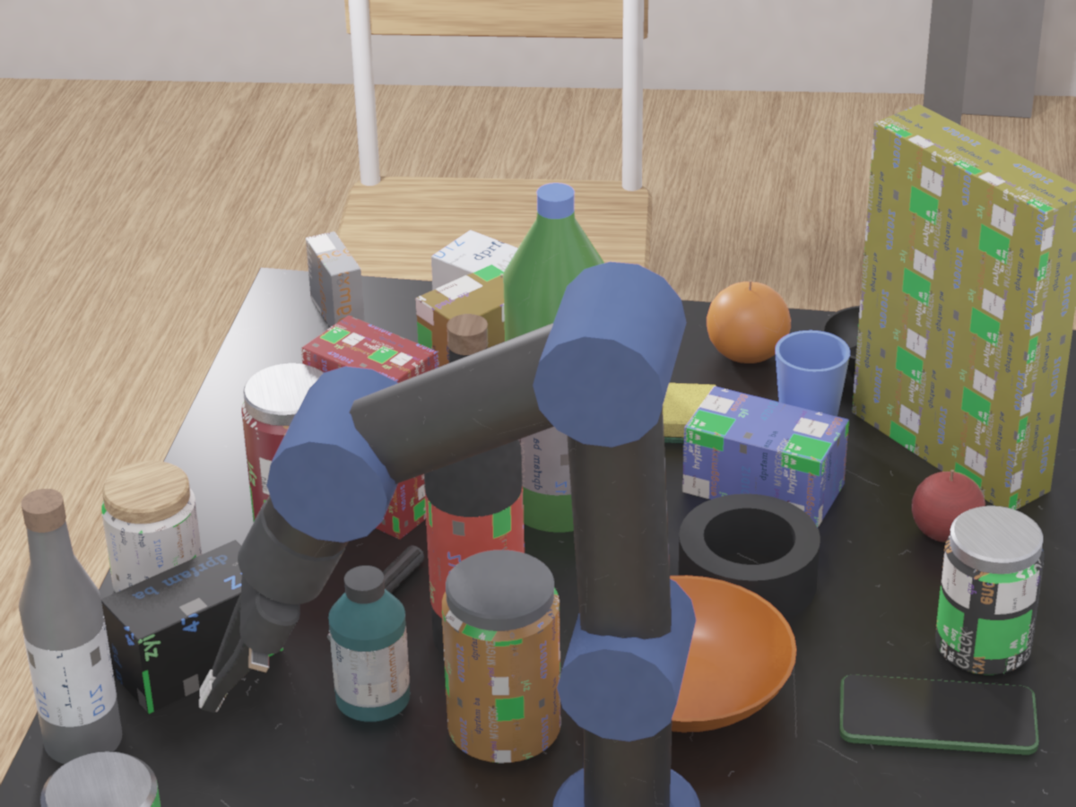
**Tell me which of the jar near (990, 590) and the surface at (556, 325) sits nearer to the lens.**
the surface at (556, 325)

**Along the viewing direction, how far away is the box near (765, 451)?**
198 cm

**Could you tell me how far apart the surface at (932, 691) and the box near (765, 451) really are?**
27 cm

**How far is the surface at (910, 164) beyond the surface at (663, 755) as seen from the camera?**
32 cm

**Give me the depth of the surface at (817, 298).**
396 cm

